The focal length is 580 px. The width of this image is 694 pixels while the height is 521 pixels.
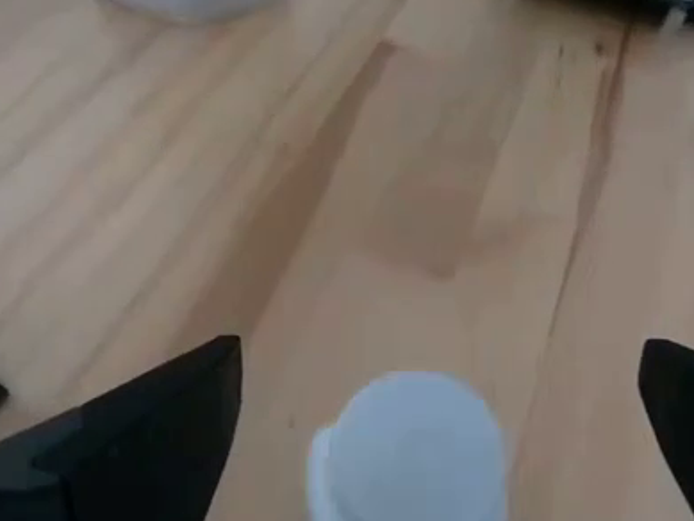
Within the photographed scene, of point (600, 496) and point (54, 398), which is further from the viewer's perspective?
point (54, 398)

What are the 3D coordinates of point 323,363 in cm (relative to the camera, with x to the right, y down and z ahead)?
(-0.9, 4.0, 22.8)

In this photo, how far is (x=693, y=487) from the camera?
8.7 cm

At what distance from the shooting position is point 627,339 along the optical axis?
23.5 centimetres

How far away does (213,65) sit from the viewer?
13.14 inches

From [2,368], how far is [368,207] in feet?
0.526

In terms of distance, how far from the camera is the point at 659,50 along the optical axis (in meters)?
0.358

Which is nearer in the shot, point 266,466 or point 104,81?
point 266,466

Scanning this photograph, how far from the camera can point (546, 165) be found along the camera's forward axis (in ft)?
0.965

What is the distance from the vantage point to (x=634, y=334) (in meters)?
0.237

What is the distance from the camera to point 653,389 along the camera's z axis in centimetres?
9.9

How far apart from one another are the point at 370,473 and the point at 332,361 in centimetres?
10.2

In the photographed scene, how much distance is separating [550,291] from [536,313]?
14 mm

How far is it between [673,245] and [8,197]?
310 millimetres

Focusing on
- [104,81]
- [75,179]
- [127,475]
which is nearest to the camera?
[127,475]

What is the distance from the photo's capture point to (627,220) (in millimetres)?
273

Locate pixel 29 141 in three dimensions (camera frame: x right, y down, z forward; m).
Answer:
(-0.153, -0.057, 0.295)

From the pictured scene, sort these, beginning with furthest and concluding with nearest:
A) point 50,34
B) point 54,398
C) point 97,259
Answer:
point 50,34 → point 97,259 → point 54,398

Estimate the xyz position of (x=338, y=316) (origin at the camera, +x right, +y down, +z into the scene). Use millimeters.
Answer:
(-3, 23, 241)

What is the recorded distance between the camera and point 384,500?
12.5 centimetres

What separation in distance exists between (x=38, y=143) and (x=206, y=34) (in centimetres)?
11.5

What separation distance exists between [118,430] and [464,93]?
29.5 cm
